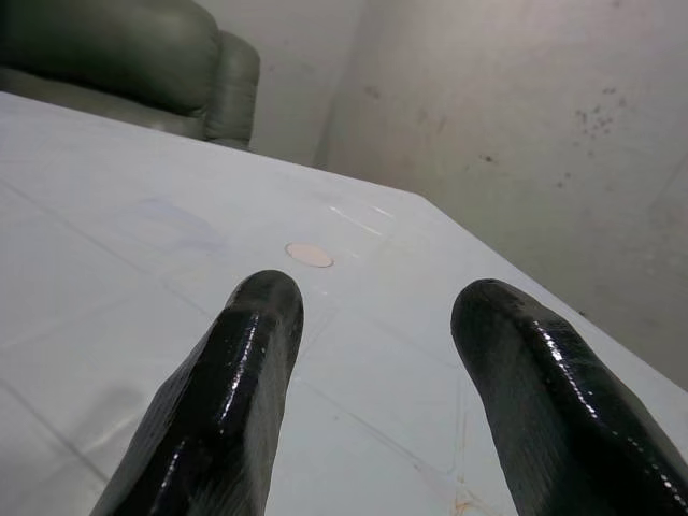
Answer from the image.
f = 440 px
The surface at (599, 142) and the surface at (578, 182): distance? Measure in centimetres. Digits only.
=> 8.2
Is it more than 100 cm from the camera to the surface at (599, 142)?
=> No
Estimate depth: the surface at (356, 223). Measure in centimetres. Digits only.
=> 61.5
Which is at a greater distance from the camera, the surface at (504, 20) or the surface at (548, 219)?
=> surface at (504, 20)
